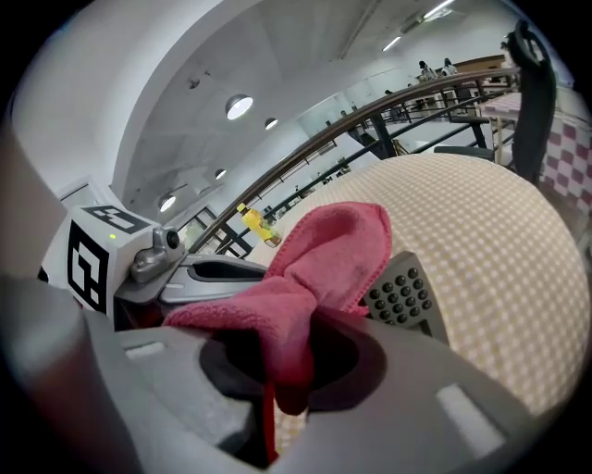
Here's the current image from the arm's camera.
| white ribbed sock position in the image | White ribbed sock not visible. |
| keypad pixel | (400, 296) |
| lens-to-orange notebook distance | Not in view. |
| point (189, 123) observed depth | 2.8 m. |
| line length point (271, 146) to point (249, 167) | 1.5 m. |
